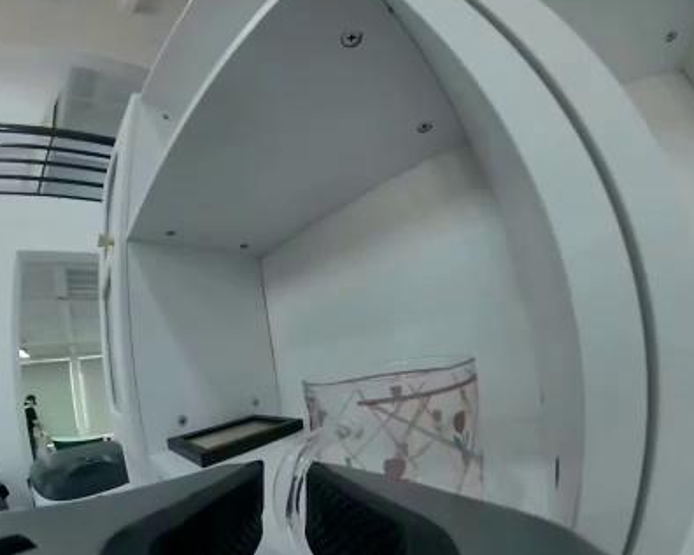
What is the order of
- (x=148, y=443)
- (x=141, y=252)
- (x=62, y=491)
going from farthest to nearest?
1. (x=62, y=491)
2. (x=141, y=252)
3. (x=148, y=443)

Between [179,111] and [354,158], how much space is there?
1.363 ft

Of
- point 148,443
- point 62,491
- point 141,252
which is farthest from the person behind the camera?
point 62,491

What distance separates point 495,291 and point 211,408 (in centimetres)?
39.4

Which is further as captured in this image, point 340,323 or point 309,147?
point 340,323

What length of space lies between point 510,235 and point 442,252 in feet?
0.251

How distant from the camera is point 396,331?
333mm

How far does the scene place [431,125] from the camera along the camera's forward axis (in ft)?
0.897

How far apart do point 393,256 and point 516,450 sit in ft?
0.872

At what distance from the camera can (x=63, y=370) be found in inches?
108.38

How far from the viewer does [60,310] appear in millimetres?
1923

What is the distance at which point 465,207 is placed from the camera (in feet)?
0.995

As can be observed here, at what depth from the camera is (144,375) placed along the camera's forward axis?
10.18 inches

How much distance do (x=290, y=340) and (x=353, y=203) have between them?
238mm

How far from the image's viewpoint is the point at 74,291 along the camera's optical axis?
6.031 ft

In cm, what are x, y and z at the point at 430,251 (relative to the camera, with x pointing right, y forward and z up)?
(9.8, 32.2, 3.2)

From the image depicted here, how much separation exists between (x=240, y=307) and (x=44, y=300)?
3071 millimetres

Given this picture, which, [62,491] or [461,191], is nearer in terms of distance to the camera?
[461,191]

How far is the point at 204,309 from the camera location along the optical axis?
0.365m

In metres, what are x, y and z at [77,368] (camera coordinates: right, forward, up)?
(-4.738, 2.994, -1.394)

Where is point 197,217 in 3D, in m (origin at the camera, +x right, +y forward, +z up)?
(-0.194, 0.322, 0.088)

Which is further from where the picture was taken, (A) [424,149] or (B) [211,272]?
(B) [211,272]

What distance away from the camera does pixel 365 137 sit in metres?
0.276
